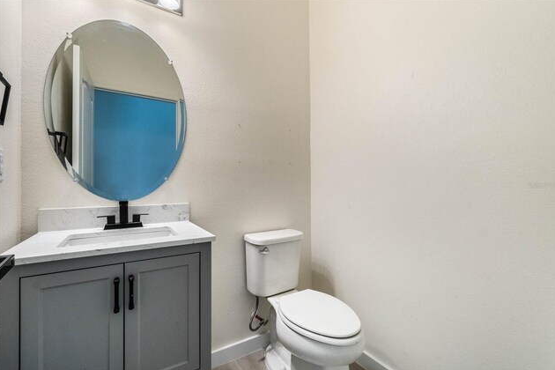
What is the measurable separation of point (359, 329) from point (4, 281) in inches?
51.1

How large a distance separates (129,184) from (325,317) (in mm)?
1198

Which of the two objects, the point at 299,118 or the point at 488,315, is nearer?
the point at 488,315

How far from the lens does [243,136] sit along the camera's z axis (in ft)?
5.32

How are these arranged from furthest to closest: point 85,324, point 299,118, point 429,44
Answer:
point 299,118
point 429,44
point 85,324

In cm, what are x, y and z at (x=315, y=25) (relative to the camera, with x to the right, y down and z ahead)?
(30, -123, 187)

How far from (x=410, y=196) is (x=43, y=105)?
72.4 inches

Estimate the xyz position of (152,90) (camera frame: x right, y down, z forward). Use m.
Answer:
(-0.70, -0.53, 1.36)

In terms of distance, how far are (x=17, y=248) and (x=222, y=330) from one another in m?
1.12

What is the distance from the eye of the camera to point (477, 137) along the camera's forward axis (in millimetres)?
1039

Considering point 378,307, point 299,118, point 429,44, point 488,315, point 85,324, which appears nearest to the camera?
point 85,324

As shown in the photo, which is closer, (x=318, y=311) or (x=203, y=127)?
(x=318, y=311)

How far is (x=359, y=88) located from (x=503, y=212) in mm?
995

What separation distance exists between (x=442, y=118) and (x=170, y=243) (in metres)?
1.34

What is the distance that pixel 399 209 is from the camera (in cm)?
133

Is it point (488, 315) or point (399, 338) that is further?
point (399, 338)

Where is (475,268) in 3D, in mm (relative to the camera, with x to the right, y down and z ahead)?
(852, 358, 1045)

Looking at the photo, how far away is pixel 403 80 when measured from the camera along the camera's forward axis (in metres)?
1.31

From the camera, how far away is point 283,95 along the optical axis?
71.0 inches

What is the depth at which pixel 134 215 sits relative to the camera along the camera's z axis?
49.8 inches

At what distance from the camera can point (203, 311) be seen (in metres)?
1.04

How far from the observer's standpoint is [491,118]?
1.00 metres

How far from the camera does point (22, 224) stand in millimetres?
1058
